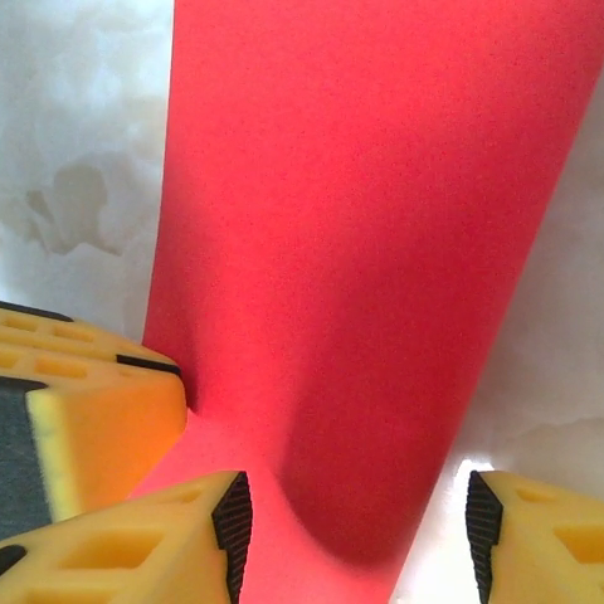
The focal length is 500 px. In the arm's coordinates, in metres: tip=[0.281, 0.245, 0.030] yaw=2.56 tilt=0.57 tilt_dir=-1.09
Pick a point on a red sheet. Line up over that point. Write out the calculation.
Red sheet: pixel (365, 150)
Spot straight below the gripper: (399, 454)
Error right in the image ≈ -0.008 m
Error up in the image ≈ 0.064 m
Image right, in the arm's axes = (cos(yaw), sin(yaw)) = (cos(2.56), sin(2.56)) = (-0.836, 0.549)
Image up, in the arm's axes = (-sin(yaw), cos(yaw)) = (-0.549, -0.836)
Move = error right * image right + error up * image up = -0.008 * (-0.836, 0.549) + 0.064 * (-0.549, -0.836) = (-0.028, -0.058) m
New position = tip + move = (0.281, 0.245) + (-0.028, -0.058) = (0.253, 0.187) m
Length of the move = sqrt((-0.028)^2 + (-0.058)^2) = 0.064 m
Lined up to begin with (within 0.02 m)? 0.064 >= 0.02, so no
